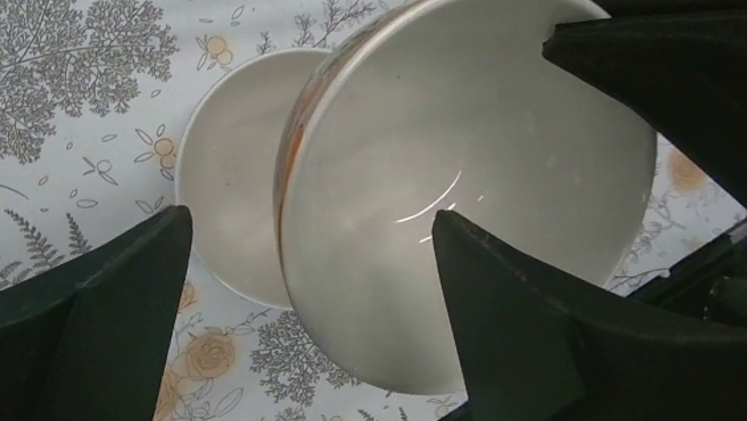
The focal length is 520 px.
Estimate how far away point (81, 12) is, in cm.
26.0
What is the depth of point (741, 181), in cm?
13.2
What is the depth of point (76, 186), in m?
0.265
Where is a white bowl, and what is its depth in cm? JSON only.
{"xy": [227, 148], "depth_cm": 27.8}
